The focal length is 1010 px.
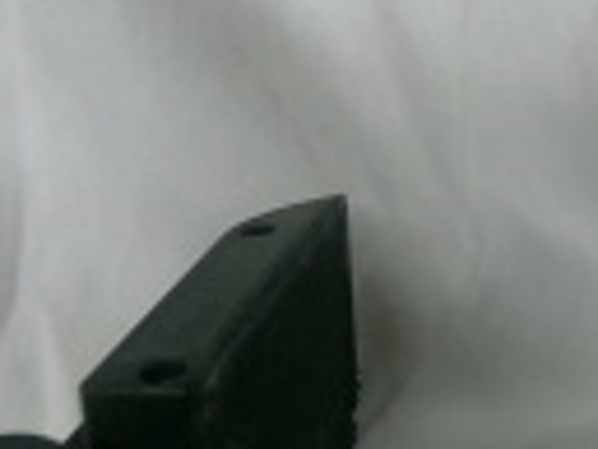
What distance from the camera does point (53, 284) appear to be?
0.383 feet

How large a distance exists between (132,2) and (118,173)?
3.5cm

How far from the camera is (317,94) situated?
0.403 ft

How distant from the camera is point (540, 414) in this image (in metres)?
0.096

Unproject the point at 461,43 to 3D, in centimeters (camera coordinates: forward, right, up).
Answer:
(12.0, 1.9, 2.2)

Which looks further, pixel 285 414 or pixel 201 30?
pixel 201 30

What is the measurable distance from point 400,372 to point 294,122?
0.034 metres

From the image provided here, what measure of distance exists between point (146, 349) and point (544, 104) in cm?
5.7

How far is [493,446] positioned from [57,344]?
0.046 meters

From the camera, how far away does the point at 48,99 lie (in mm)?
143

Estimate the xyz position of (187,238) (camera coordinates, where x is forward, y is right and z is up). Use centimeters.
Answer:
(11.5, -1.1, -0.2)

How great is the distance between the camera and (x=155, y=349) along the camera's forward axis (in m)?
0.074

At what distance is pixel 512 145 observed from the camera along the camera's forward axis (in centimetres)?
11.1

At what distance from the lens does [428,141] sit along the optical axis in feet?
0.377

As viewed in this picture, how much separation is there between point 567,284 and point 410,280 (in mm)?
17

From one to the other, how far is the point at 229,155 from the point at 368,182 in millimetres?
16

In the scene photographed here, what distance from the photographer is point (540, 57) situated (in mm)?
115

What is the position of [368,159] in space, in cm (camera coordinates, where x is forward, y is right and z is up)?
(11.7, 0.8, 0.7)

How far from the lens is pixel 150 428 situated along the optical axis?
0.230 feet
